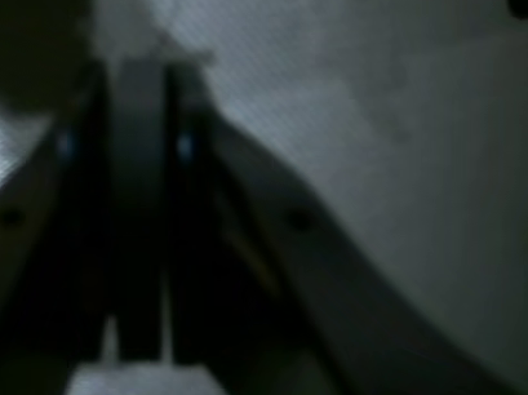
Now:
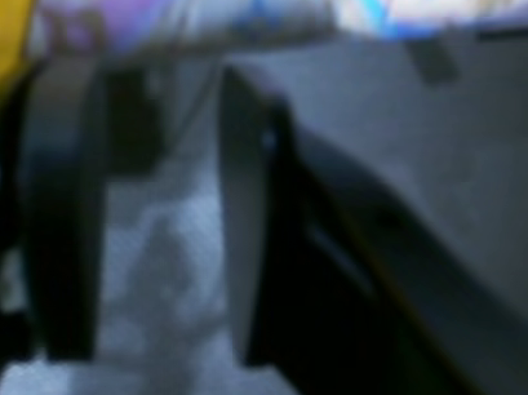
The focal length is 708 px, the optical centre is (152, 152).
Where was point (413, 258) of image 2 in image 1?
on the gripper
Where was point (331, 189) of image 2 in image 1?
on the gripper
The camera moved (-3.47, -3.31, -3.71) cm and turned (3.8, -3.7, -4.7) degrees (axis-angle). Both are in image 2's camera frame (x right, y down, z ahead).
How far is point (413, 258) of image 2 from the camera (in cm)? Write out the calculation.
Match in image 1: it moves with the camera, so can't triangulate
Depth by eye ≈ 7.4 cm
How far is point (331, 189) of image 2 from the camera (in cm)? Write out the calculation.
Match in image 1: it moves with the camera, so can't triangulate
Depth by eye ≈ 8.6 cm
